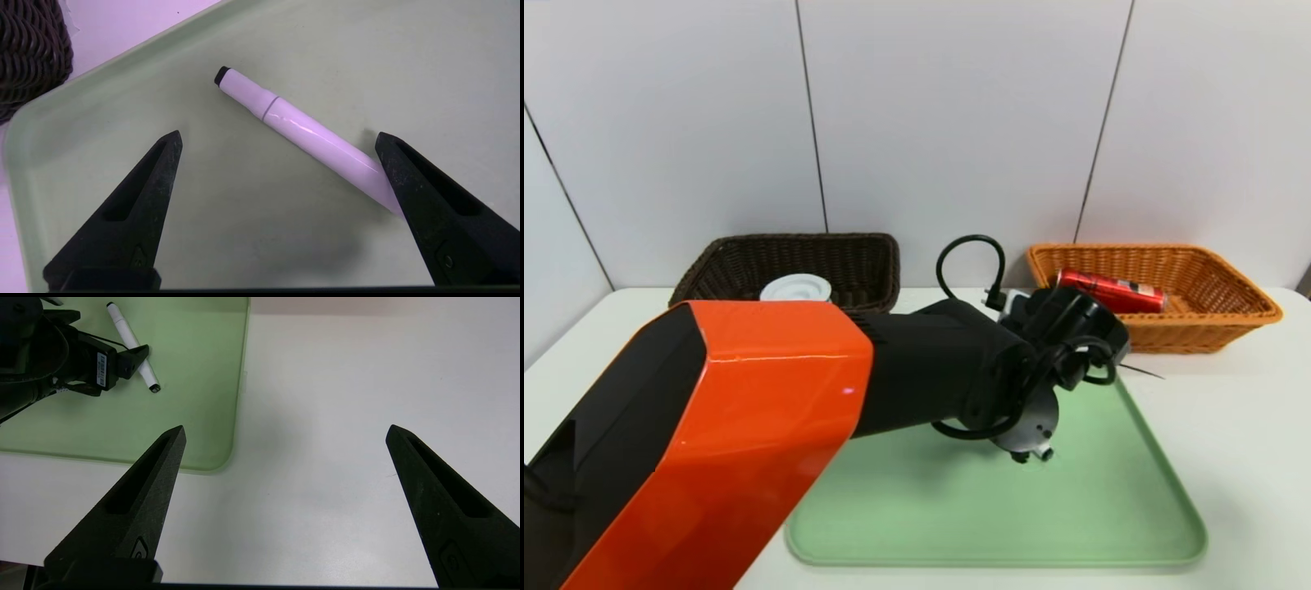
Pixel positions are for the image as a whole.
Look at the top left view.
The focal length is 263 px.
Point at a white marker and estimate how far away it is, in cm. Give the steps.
Pixel: (300, 130)
Edge pixels: (306, 152), (324, 126)
Span in pixels = sqrt((324 - 306)^2 + (152 - 126)^2) = 32 px
Actual span ≈ 1.6 cm
Depth = focal length * actual span / span in pixels = 263 * 1.6 / 32 = 13.2 cm
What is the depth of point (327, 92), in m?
0.142
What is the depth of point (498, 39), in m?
0.123
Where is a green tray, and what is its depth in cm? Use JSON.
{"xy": [101, 101], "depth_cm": 18.0}
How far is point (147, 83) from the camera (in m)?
0.171
